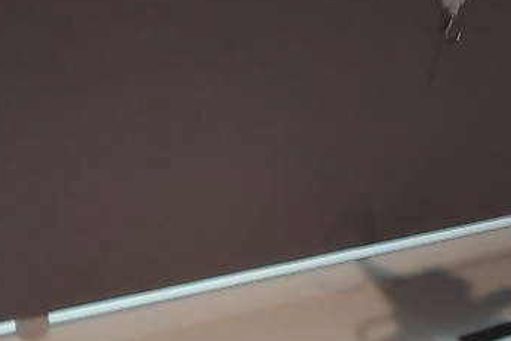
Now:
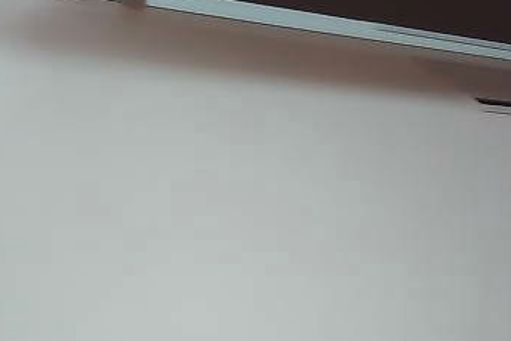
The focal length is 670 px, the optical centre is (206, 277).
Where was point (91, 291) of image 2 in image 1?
out of view
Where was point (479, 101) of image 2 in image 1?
out of view
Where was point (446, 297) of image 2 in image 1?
out of view
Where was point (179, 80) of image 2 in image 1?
out of view
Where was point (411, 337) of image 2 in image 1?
out of view
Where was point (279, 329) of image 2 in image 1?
out of view
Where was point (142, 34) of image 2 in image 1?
out of view
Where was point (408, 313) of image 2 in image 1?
out of view
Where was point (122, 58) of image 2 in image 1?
out of view
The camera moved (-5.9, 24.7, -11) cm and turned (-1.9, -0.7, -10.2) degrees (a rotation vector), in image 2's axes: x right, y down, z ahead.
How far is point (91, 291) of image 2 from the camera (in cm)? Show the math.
Same point in image 1: out of view, so can't triangulate
Depth ≈ 30.2 cm
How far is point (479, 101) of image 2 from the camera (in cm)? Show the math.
Same point in image 1: out of view, so can't triangulate
Depth ≈ 66.5 cm
